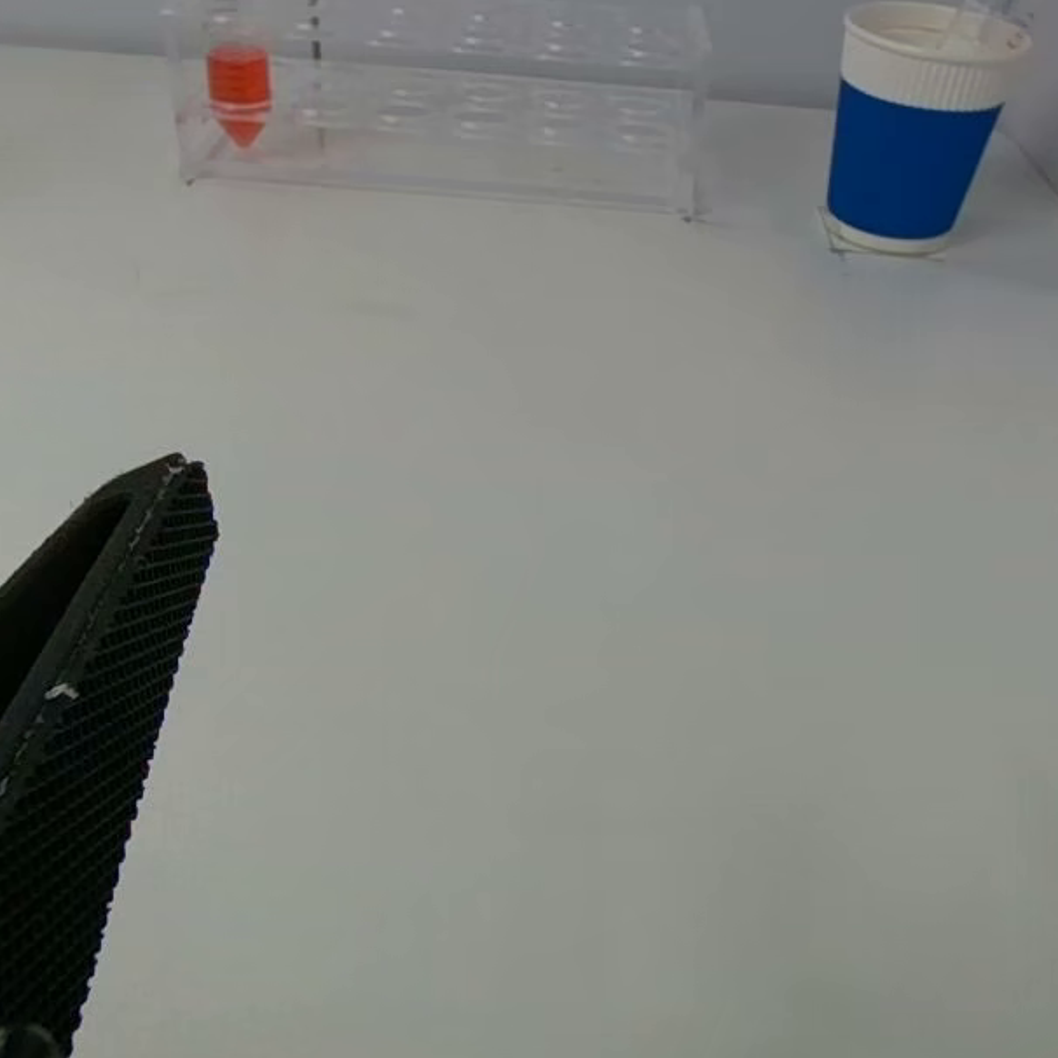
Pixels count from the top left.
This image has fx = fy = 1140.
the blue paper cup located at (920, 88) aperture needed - 6 centimetres
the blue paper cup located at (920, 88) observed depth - 46 centimetres
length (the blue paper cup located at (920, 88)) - 11 centimetres
